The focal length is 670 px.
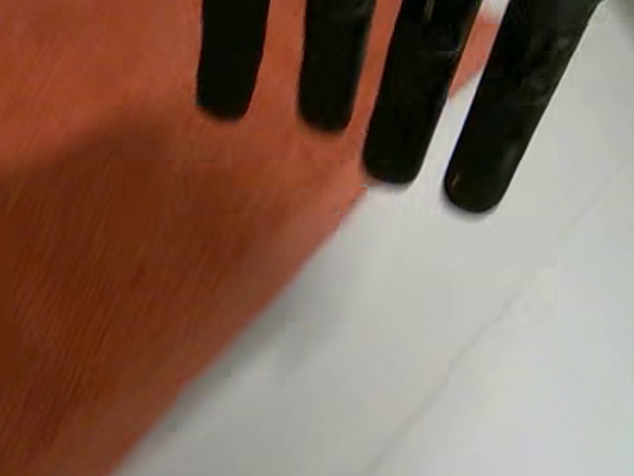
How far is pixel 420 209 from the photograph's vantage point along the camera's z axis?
1.065 ft

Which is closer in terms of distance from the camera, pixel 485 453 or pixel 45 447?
pixel 45 447

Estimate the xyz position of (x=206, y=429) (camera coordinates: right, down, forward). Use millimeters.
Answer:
(-35, 61, 206)

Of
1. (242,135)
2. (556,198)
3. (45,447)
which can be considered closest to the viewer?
(45,447)

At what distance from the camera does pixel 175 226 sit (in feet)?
0.757

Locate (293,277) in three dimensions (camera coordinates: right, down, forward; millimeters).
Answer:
(-9, 15, 255)

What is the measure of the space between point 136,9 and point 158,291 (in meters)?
0.114

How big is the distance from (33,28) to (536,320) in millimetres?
265

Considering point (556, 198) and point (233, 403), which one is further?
point (556, 198)

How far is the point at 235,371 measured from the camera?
0.222 m

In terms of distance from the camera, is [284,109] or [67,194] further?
[284,109]

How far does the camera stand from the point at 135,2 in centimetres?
25.8

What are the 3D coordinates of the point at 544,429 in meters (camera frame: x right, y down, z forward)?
(0.103, 0.087, 0.314)

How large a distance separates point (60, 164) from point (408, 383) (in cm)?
15.6

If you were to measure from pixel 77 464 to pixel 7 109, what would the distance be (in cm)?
11.3

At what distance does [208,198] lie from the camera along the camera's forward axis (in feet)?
0.803

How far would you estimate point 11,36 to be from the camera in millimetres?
216

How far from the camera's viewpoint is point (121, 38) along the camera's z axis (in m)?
0.247

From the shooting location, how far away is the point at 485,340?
31.3 centimetres

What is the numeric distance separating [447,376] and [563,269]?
0.136 metres

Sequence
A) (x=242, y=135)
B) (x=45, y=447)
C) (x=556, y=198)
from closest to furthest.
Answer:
(x=45, y=447) < (x=242, y=135) < (x=556, y=198)

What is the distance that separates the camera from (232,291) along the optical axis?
0.235 metres
